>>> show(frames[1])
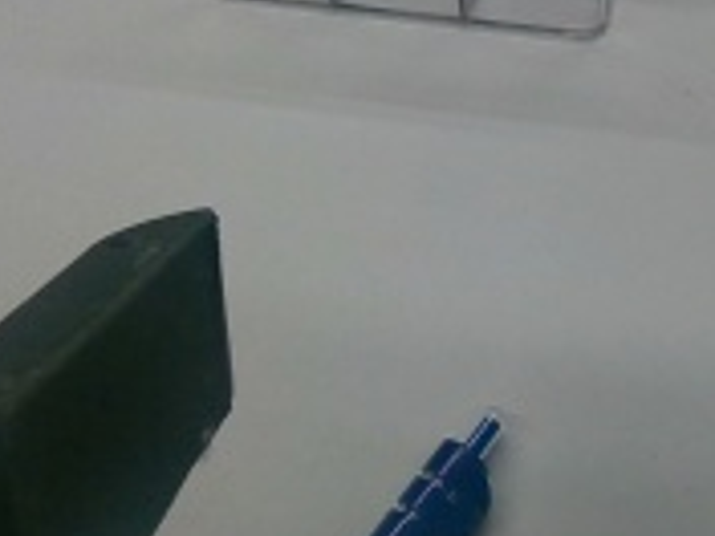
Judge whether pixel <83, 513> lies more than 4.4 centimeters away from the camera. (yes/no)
Yes
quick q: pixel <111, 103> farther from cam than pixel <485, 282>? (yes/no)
Yes
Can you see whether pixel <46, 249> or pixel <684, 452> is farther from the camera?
Pixel <46, 249>
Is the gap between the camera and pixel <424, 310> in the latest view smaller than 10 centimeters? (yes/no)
No
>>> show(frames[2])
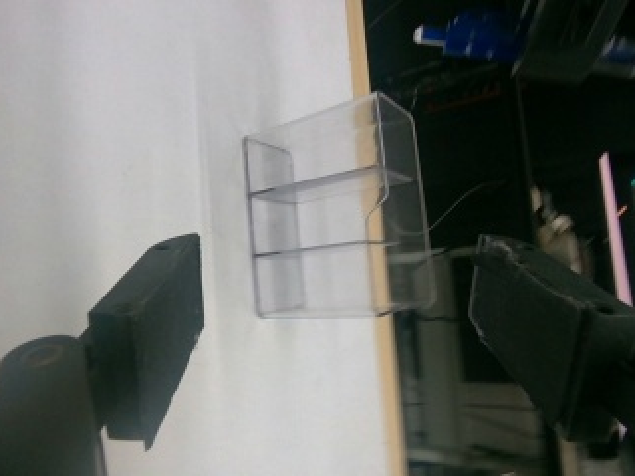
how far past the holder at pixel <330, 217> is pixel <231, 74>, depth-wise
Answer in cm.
Approx. 4.0 centimeters
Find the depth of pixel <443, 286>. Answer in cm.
Approx. 173.3 centimeters
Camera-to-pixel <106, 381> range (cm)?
Approx. 6.3 centimeters
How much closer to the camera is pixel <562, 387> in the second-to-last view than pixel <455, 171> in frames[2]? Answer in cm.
159.3 centimeters
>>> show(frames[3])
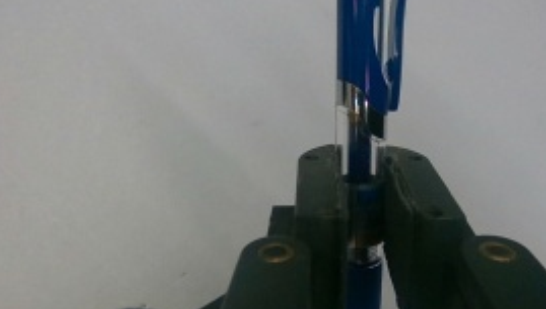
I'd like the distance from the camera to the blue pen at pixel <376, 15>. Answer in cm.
Approx. 8.1 centimeters
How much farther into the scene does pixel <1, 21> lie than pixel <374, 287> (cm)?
Approx. 9.8 centimeters
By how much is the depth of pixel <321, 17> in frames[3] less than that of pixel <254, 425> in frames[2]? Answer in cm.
6.6 centimeters
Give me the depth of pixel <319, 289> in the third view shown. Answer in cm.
Approx. 7.9 centimeters
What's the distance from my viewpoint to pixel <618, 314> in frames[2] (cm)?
Approx. 6.5 centimeters
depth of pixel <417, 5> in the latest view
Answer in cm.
Approx. 21.1 centimeters
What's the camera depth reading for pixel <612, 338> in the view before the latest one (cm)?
Approx. 6.6 centimeters
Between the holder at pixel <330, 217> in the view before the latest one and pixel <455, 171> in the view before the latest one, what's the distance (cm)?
Approx. 164.6 centimeters
